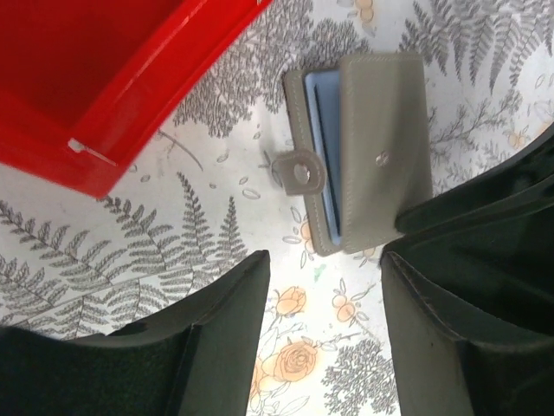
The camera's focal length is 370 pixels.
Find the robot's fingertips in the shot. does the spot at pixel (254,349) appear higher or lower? lower
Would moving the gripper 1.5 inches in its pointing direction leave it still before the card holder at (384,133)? yes
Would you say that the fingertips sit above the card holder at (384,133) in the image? no
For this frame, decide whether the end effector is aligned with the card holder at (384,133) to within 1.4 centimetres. no
